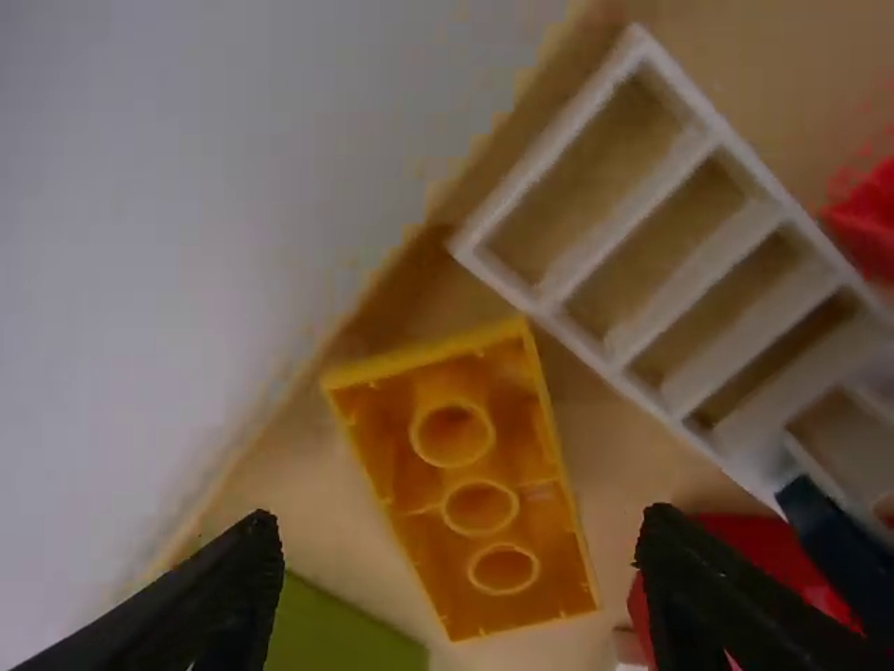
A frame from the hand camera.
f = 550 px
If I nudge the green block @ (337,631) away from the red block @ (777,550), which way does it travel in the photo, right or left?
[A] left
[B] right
A
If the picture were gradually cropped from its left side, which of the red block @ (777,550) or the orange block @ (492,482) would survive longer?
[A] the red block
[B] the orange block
A
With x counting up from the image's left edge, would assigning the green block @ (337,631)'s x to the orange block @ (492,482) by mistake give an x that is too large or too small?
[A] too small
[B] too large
A
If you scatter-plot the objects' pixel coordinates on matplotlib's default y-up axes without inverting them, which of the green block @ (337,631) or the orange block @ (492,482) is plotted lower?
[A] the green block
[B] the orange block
B
